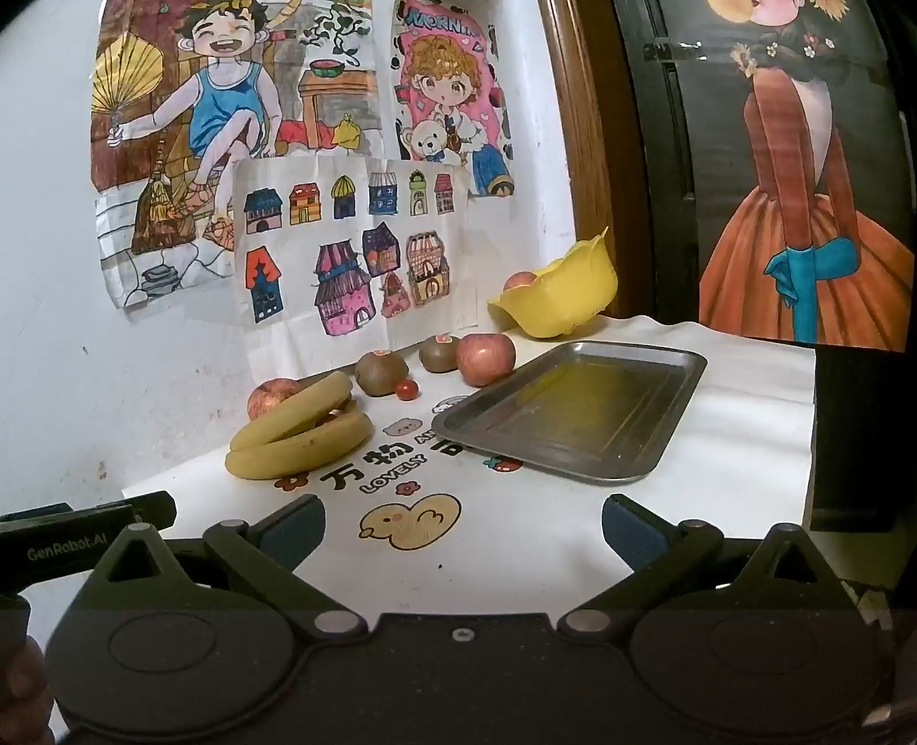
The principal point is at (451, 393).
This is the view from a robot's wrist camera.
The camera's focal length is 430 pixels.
[request] I need the 3D location of the kiwi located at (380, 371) in the camera's coordinate frame (x right, y down, z forward). What is it in centimetres?
[reply] (-9.5, -2.7, 49.1)
